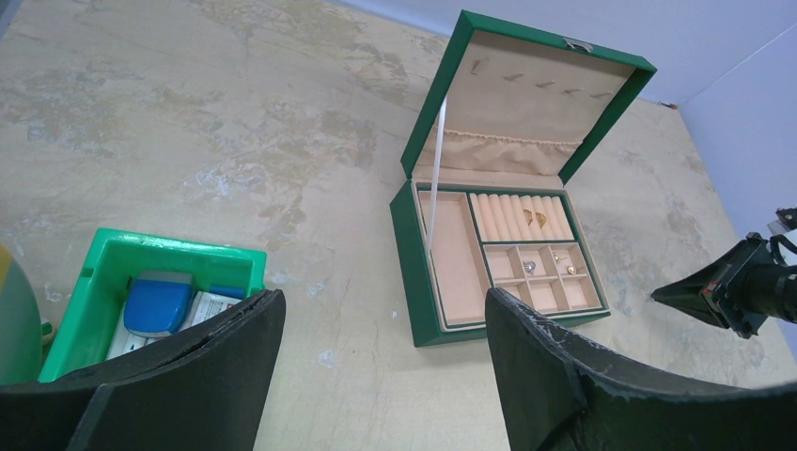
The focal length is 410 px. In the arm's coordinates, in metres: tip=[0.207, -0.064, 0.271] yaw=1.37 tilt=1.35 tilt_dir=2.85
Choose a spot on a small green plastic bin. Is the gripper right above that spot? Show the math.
Small green plastic bin: pixel (125, 253)
Spot straight below the gripper: (290, 388)
Error right in the picture ≈ -0.142 m
Error up in the picture ≈ 0.081 m
Picture right, in the arm's axes = (cos(yaw), sin(yaw)) = (cos(1.37), sin(1.37)) = (0.199, 0.980)
Picture up, in the arm's axes = (-sin(yaw), cos(yaw)) = (-0.980, 0.199)
Move = error right · picture right + error up · picture up = -0.142 · (0.199, 0.980) + 0.081 · (-0.980, 0.199) = (-0.108, -0.123) m
Goal = tip + move = (0.207, -0.064) + (-0.108, -0.123) = (0.099, -0.187) m
Distance to move = √((-0.108)² + (-0.123)²) = 0.164 m
Lined up (within 0.02 m)? 0.164 ≥ 0.02, so no
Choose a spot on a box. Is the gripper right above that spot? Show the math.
Box: pixel (538, 89)
Spot straight below the gripper: (290, 388)
Error right in the picture ≈ 0.190 m
Error up in the picture ≈ 0.275 m
Picture right, in the arm's axes = (cos(yaw), sin(yaw)) = (cos(1.37), sin(1.37)) = (0.199, 0.980)
Picture up, in the arm's axes = (-sin(yaw), cos(yaw)) = (-0.980, 0.199)
Move = error right · picture right + error up · picture up = 0.190 · (0.199, 0.980) + 0.275 · (-0.980, 0.199) = (-0.232, 0.241) m
Goal = tip + move = (0.207, -0.064) + (-0.232, 0.241) = (-0.025, 0.177) m
Distance to move = √((-0.232)² + 0.241²) = 0.335 m
Lined up (within 0.02 m)? 0.335 ≥ 0.02, so no
